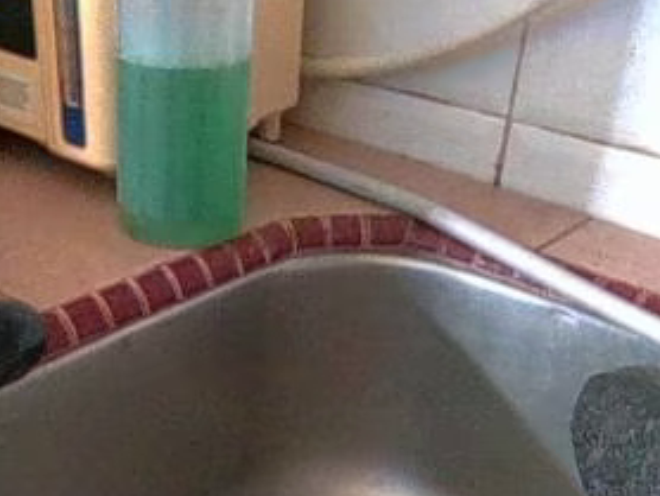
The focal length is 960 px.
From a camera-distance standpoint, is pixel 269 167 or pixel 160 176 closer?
pixel 160 176

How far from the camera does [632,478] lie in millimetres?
91

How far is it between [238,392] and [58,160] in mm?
167

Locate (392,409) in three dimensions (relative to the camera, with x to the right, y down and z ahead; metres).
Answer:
(0.031, 0.080, 0.471)

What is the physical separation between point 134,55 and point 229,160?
59mm

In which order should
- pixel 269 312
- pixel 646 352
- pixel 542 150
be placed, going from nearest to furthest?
pixel 646 352, pixel 269 312, pixel 542 150

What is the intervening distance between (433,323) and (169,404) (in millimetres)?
130

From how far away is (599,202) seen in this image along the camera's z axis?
0.486 m

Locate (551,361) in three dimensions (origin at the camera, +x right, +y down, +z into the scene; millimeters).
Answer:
(95, 50, 422)

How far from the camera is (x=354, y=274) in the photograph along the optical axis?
456 mm

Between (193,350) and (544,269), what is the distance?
0.509 ft

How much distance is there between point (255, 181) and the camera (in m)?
0.496

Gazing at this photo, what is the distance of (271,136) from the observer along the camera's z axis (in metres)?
0.557

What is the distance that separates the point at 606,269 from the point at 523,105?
10.5 cm

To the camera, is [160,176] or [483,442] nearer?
[160,176]

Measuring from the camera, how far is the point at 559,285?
1.366 feet

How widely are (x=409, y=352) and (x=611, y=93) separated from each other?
6.01 inches

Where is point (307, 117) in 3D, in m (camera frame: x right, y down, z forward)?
(-0.015, -0.077, 0.579)

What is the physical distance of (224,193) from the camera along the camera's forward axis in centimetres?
42.0

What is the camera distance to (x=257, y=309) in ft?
1.432

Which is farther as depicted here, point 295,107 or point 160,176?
point 295,107

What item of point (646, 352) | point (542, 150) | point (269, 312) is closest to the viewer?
point (646, 352)

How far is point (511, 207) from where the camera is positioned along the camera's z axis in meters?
0.493
